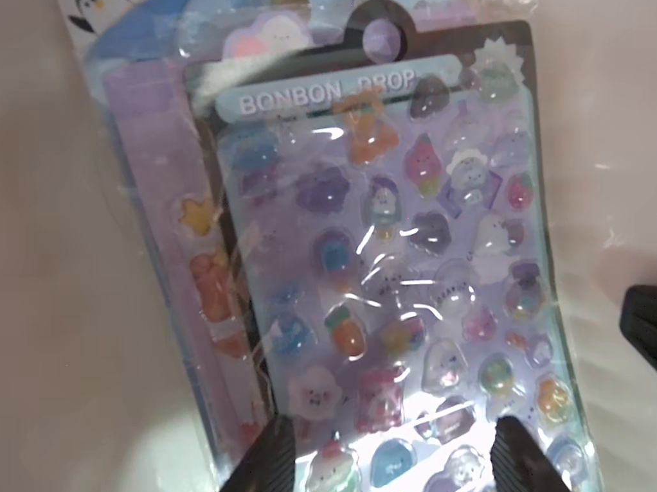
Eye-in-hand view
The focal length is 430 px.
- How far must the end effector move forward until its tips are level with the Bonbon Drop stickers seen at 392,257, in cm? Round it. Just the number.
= 4
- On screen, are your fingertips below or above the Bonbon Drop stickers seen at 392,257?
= below
